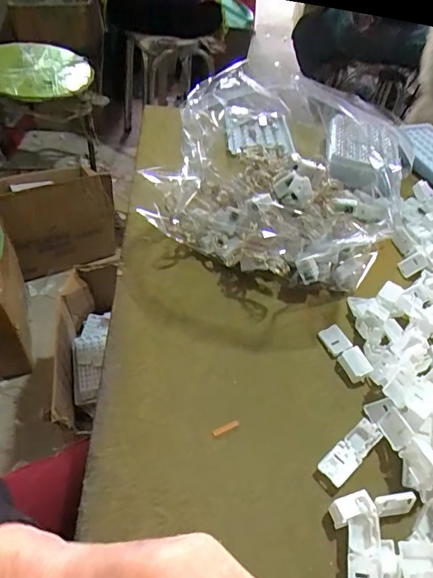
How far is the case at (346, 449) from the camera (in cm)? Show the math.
Edges: (375, 425), (326, 477)
True span ≈ 5.2 cm
Span in pixels = √((375 - 326)² + (477 - 425)²) = 71 px
Focal length ≈ 440 px
Distance from the camera = focal length × true span / span in pixels = 440 × 5.2 / 71 = 32.2 cm
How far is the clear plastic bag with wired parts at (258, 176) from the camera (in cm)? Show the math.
Edges: (139, 173), (371, 266)
True span ≈ 24.9 cm
Span in pixels = √((371 - 139)² + (266 - 173)²) = 250 px
Distance from the camera = focal length × true span / span in pixels = 440 × 24.9 / 250 = 43.8 cm
